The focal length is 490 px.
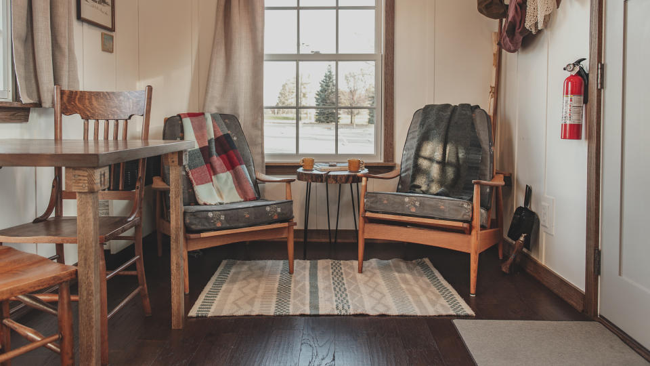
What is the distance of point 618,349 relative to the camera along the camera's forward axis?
1938 mm

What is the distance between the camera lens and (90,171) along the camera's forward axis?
4.22 feet

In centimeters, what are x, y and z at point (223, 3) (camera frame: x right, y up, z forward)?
(-74, 130, 356)

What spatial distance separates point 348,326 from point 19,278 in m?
1.38

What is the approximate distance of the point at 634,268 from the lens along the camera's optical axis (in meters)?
1.99

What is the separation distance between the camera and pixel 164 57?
366 centimetres

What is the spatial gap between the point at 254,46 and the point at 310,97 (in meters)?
0.56

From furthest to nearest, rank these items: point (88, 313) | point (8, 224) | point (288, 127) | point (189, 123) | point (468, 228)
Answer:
point (288, 127)
point (189, 123)
point (468, 228)
point (8, 224)
point (88, 313)

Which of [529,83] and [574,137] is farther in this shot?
[529,83]

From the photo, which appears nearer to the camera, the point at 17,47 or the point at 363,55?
the point at 17,47

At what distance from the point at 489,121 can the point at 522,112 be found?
21cm

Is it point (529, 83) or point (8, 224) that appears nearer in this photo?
point (8, 224)

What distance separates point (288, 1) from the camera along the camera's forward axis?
3740 mm

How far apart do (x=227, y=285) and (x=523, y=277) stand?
173cm

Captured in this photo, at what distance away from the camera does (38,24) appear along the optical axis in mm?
2338

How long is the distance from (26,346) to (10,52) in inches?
64.4

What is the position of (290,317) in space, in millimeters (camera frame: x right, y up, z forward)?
(-160, -628, 2301)

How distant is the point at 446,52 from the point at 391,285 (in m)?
1.85

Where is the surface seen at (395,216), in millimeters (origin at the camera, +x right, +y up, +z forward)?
(407, -193, 2832)

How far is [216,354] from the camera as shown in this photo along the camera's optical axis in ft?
6.25

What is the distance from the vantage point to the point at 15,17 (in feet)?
7.34

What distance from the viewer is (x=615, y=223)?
6.95 feet

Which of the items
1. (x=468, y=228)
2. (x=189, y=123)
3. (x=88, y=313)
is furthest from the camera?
(x=189, y=123)
